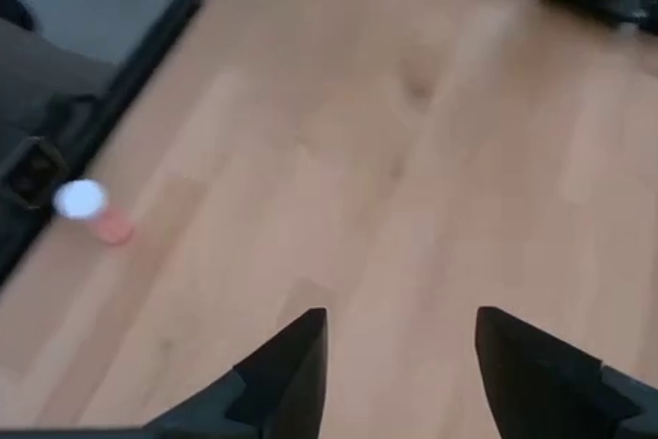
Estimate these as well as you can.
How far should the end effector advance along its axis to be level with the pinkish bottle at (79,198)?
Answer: Roughly 7.5 in ahead of the tips.
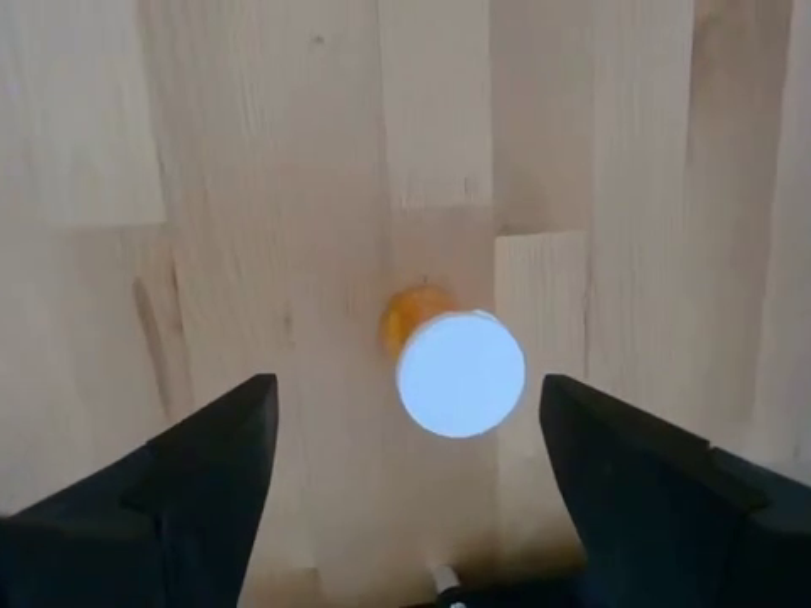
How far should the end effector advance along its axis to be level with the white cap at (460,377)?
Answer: Roughly 2.7 in ahead of the tips.
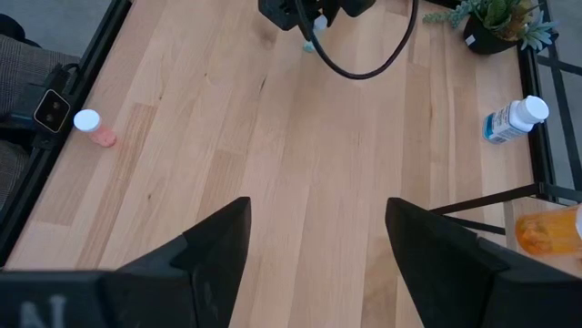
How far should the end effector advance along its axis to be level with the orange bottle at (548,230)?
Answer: Roughly 5.2 in ahead of the tips.
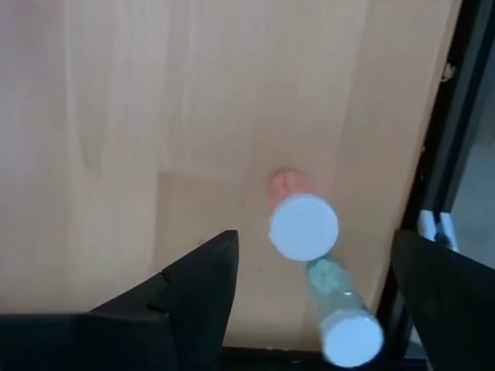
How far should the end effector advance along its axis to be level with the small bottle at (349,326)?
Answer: Roughly 0.7 in ahead of the tips.
